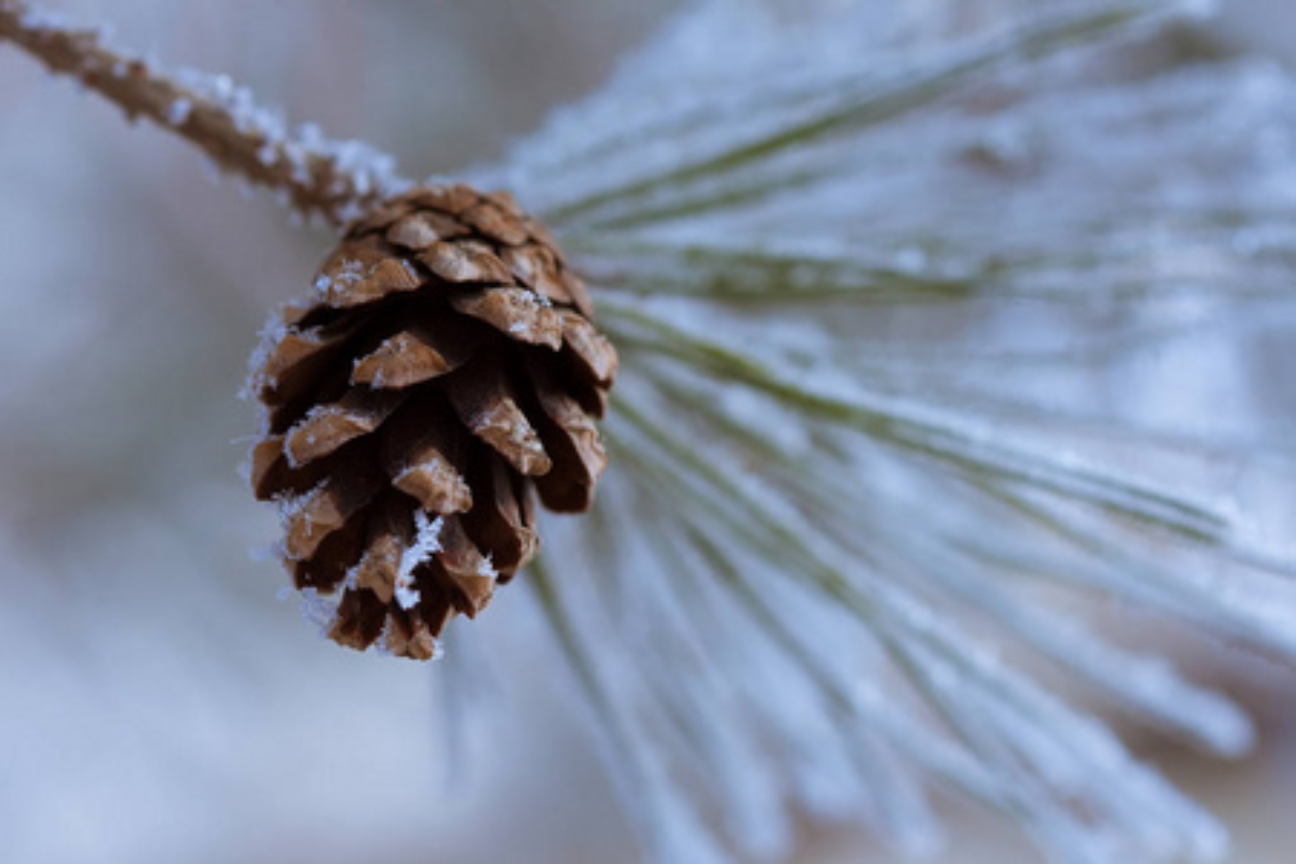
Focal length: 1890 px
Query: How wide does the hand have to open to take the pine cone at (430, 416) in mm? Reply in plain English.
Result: The real-world width of the pine cone at (430, 416) is close to 37 mm.
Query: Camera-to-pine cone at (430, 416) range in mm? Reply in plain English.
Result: The distance between the lens and the pine cone at (430, 416) is 192 mm.
